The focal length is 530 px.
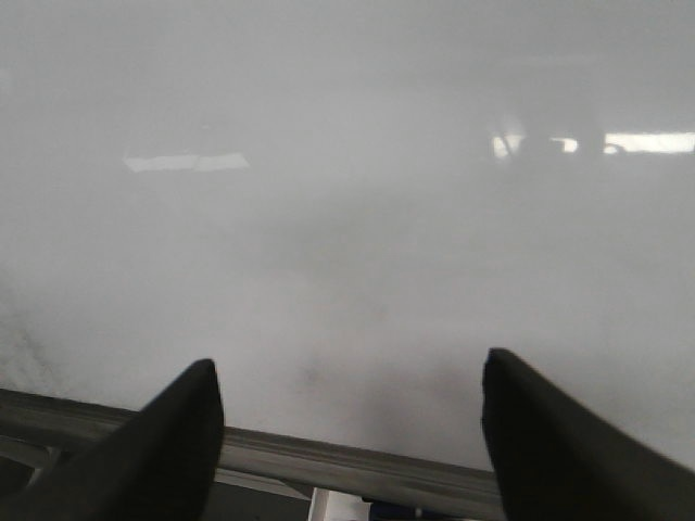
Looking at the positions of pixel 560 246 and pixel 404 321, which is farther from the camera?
pixel 404 321

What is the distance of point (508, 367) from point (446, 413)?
11.0 cm

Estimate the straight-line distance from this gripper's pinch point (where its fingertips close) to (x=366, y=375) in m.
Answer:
0.10

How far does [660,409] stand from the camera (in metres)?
0.18

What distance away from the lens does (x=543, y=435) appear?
8.5cm

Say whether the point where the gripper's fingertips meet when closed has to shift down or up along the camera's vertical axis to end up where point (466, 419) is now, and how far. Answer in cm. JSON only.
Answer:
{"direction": "down", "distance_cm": 3.3}

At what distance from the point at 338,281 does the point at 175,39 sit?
10.8 centimetres

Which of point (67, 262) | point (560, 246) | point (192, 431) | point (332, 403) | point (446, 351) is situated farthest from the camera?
point (67, 262)

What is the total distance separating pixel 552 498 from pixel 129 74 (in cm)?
20.4

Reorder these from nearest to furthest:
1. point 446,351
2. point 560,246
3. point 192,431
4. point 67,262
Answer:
point 192,431, point 560,246, point 446,351, point 67,262

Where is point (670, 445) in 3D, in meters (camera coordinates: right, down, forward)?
(0.106, 0.065, 0.179)

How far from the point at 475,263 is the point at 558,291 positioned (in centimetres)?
2.8

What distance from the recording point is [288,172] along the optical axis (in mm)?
197

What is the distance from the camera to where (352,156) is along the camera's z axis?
0.19 meters

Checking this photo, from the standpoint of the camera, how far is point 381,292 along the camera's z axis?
19.8 centimetres

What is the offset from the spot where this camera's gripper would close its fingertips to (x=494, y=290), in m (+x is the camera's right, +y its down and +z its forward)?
(0.048, -0.018, 0.065)

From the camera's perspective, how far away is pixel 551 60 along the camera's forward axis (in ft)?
0.52

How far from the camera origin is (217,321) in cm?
22.8

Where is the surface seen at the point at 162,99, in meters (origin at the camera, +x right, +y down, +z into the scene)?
(-0.074, -0.058, 0.208)

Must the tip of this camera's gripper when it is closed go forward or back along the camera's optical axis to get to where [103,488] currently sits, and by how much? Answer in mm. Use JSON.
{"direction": "back", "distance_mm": 49}

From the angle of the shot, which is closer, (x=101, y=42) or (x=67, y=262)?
(x=101, y=42)

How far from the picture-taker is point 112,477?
0.235 feet

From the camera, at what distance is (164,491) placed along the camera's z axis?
0.08m

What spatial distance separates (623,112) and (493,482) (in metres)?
0.14

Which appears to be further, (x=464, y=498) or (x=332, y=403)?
(x=332, y=403)

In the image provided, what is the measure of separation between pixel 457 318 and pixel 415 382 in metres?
0.03

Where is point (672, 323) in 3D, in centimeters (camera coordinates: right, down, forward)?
(10.0, 2.3, 16.7)
